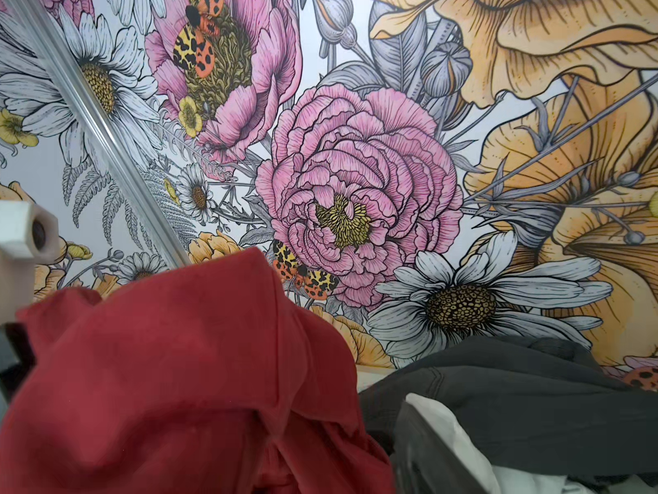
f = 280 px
The camera sees the dark charcoal garment at (521,393) at a depth of 300 mm.
The direct distance between point (175,111) and the dark charcoal garment at (521,393) works out to 665 mm.
The segment joining point (523,416) and point (249,134) has a length of 514 mm.
In the real scene, point (410,323) and point (550,256) are separated by 228 mm, point to point.
Point (249,134) has a depth from the camera of 475 mm.
The real-world distance between point (533,245) and point (193,171) is approximately 598 mm.
The depth of point (410,323) is 511 mm.
Point (175,111) is farther from the camera than point (550,256) by 147 mm.
